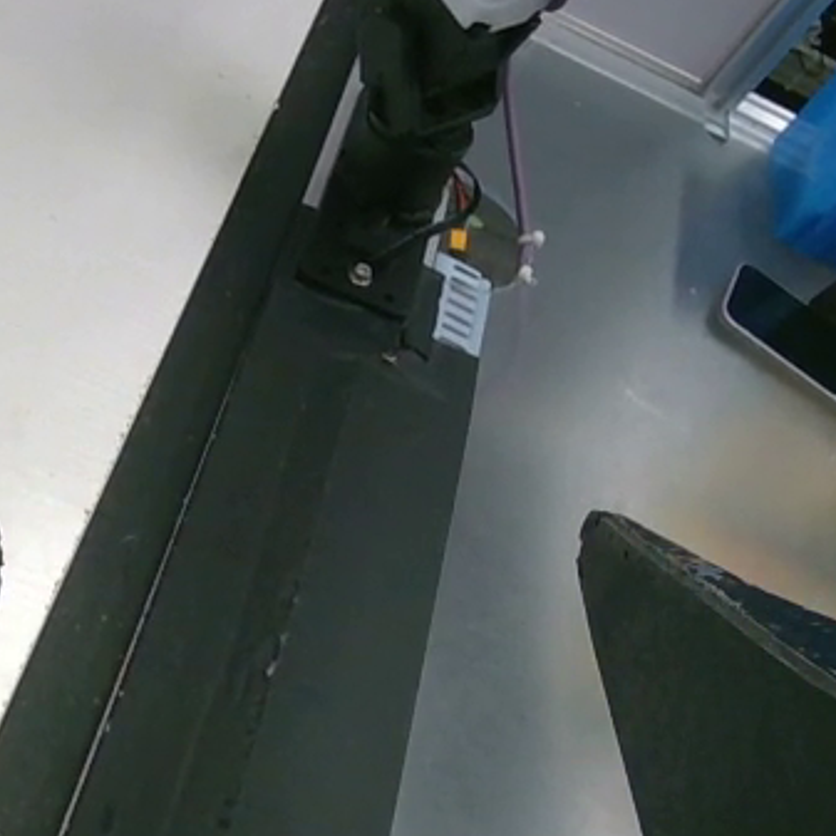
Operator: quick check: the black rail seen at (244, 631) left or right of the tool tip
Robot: Left, no doubt.
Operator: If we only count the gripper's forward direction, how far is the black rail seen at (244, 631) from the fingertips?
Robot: Still 12.1cm.
